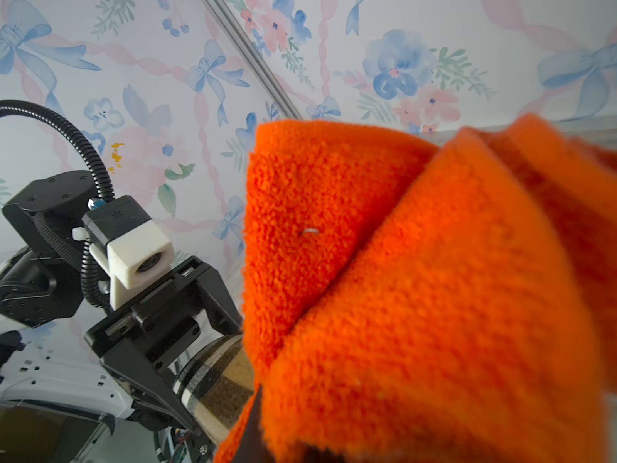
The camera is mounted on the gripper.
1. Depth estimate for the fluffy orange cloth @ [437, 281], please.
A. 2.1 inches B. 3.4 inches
A
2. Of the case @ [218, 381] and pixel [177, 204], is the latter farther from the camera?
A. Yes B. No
A
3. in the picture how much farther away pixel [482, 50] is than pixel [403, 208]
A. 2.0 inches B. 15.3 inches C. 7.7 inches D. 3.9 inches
B
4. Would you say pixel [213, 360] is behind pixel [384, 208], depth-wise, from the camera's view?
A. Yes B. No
A
